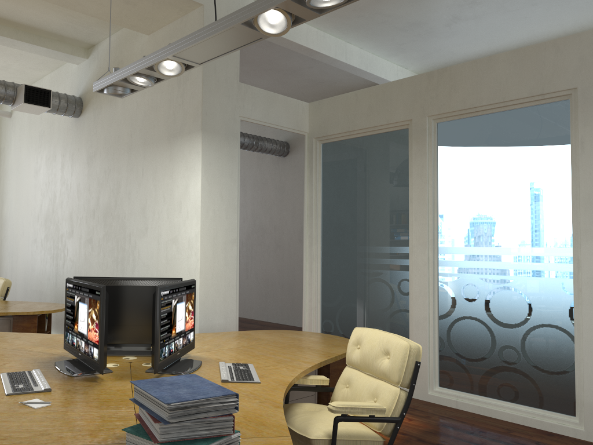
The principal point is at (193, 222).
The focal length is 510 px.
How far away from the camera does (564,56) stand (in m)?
4.46

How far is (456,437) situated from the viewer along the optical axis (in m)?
4.24

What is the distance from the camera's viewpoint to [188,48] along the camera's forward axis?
3545 millimetres

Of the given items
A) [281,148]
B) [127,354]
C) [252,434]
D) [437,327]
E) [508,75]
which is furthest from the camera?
[281,148]

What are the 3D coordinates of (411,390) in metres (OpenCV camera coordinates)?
(1.23, 0.95, 2.91)

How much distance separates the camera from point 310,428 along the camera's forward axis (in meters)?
2.90

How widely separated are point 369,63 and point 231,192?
344cm

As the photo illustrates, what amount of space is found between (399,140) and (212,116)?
6.89ft

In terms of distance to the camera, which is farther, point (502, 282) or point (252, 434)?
point (502, 282)

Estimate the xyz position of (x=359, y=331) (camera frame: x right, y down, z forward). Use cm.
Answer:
(110, 72, 341)

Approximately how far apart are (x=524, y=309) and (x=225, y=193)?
3.05 meters

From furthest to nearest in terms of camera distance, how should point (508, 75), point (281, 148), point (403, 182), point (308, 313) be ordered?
1. point (281, 148)
2. point (308, 313)
3. point (403, 182)
4. point (508, 75)

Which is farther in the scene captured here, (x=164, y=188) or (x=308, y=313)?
(x=308, y=313)

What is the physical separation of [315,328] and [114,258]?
2.72 m

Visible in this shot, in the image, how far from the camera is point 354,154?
6.14 metres

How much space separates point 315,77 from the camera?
8665 mm

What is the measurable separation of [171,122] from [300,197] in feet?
16.7

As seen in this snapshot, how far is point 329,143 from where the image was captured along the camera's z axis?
6.42 meters

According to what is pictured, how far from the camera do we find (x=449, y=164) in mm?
5262

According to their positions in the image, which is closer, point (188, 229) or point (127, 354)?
point (127, 354)

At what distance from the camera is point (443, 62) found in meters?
7.88

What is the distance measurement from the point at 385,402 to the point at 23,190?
7.89 meters

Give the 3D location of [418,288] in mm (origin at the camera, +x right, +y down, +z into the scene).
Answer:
(2348, 693, 5370)
